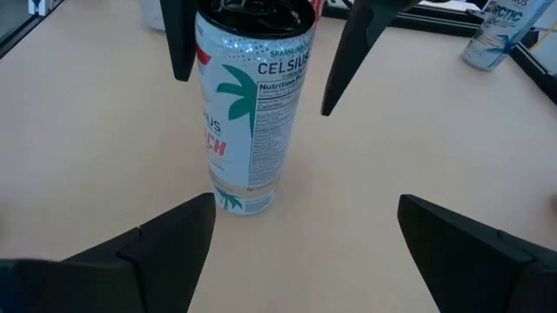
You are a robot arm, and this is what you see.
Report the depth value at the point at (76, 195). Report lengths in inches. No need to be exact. Its depth is about 9in.
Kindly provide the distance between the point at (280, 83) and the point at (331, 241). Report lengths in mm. roughly 142mm
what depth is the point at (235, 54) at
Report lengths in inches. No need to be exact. About 5in from the camera.
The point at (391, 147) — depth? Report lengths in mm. The depth is 309mm.
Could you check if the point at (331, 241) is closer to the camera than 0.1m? no
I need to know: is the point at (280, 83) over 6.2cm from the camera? yes
